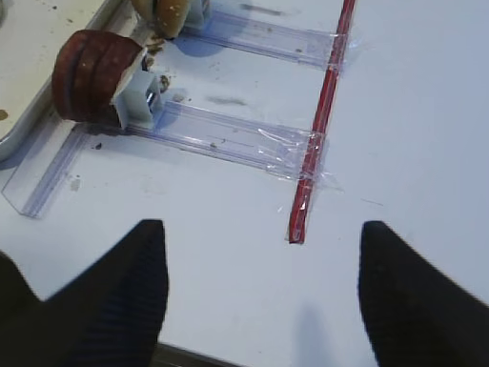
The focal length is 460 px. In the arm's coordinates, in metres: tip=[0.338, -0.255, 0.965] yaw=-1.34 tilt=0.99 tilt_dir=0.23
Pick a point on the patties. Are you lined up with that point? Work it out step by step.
Patties: at (93, 87)
Where the gripper would land, going straight down: (257, 340)
Error right in the image: about -0.100 m
Error up in the image: about 0.131 m
Image right, in the arm's axes = (cos(yaw), sin(yaw)) = (cos(-1.34), sin(-1.34)) = (0.229, -0.973)
Image up, in the arm's axes = (-sin(yaw), cos(yaw)) = (0.973, 0.229)
Move = error right * image right + error up * image up = -0.100 * (0.229, -0.973) + 0.131 * (0.973, 0.229) = (0.105, 0.127) m
Goal = tip + move = (0.338, -0.255) + (0.105, 0.127) = (0.443, -0.128) m
Length of the move = sqrt(0.105^2 + 0.127^2) = 0.165 m
Lined up (within 0.02 m)? 0.165 >= 0.02, so no
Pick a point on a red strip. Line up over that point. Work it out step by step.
Red strip: at (330, 80)
Where the gripper would land, going straight down: (257, 340)
Error right in the image: about 0.056 m
Error up in the image: about 0.189 m
Image right, in the arm's axes = (cos(yaw), sin(yaw)) = (cos(-1.34), sin(-1.34)) = (0.229, -0.973)
Image up, in the arm's axes = (-sin(yaw), cos(yaw)) = (0.973, 0.229)
Move = error right * image right + error up * image up = 0.056 * (0.229, -0.973) + 0.189 * (0.973, 0.229) = (0.197, -0.011) m
Goal = tip + move = (0.338, -0.255) + (0.197, -0.011) = (0.535, -0.266) m
Length of the move = sqrt(0.197^2 + (-0.011)^2) = 0.197 m
Lined up before moving (within 0.02 m)? 0.197 >= 0.02, so no
